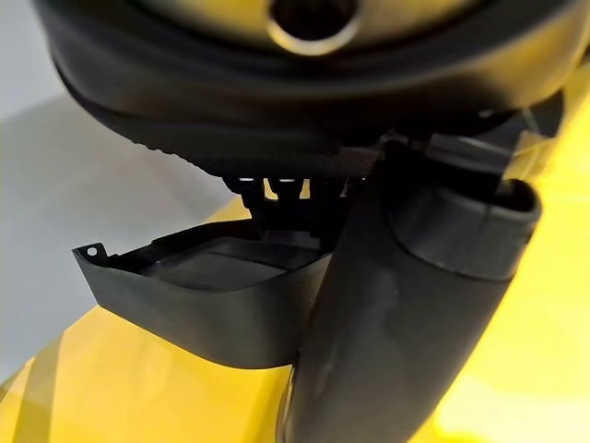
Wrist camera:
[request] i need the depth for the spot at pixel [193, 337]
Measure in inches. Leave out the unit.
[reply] 4.0
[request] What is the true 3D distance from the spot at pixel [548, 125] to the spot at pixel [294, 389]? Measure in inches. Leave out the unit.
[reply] 4.3
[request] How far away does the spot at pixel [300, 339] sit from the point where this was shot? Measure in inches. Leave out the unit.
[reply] 3.7
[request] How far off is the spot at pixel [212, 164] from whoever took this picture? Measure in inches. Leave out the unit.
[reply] 3.2
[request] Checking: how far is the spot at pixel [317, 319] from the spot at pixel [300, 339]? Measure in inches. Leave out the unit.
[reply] 1.1
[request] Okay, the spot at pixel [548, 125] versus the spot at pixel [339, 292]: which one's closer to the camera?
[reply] spot at pixel [339, 292]
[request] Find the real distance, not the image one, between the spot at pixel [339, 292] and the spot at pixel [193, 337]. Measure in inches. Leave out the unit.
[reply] 2.6
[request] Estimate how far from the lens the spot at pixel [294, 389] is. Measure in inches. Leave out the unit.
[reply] 3.1
